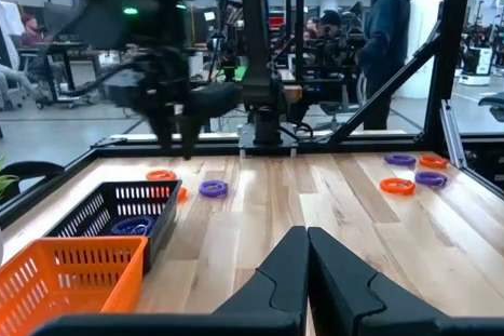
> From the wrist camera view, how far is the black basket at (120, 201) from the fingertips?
Roughly 44.5 cm.
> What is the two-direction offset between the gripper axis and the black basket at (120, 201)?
Left 23.6 cm, down 13.3 cm.
